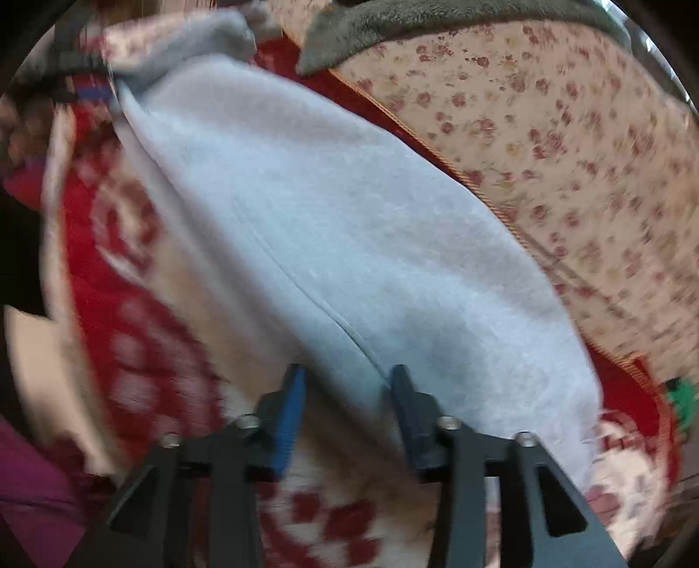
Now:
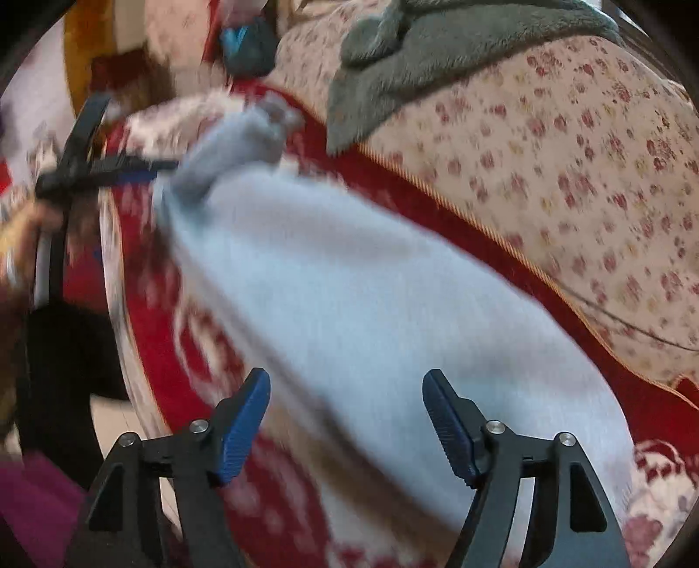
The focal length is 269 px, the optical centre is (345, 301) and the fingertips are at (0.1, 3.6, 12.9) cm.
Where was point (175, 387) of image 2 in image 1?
[87, 264]
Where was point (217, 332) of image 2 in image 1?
[143, 202]
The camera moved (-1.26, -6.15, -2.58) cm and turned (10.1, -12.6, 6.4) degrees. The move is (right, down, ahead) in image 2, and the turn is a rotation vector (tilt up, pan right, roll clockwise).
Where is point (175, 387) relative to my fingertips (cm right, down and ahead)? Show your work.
In image 1: (87, 264)
Lens distortion: too large to triangulate
Depth by eye ≈ 20.4 cm
Right of the camera ≈ -15.8 cm
Down from the camera ≈ 8.0 cm
From the fingertips = (right, down, depth) - fingertips = (-15.8, 8.0, 20.4) - (0.1, 3.6, 12.9) = (-15.9, 4.4, 7.5) cm
Would closing now pinch that exact spot? no
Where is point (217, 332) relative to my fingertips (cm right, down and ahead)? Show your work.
In image 1: (143, 202)
Lens distortion: too large to triangulate
Depth by eye ≈ 23.4 cm
Right of the camera ≈ -12.2 cm
Down from the camera ≈ 3.0 cm
From the fingertips = (right, down, depth) - fingertips = (-12.2, 3.0, 23.4) - (0.1, 3.6, 12.9) = (-12.3, -0.6, 10.5) cm
Would closing now pinch that exact spot? no
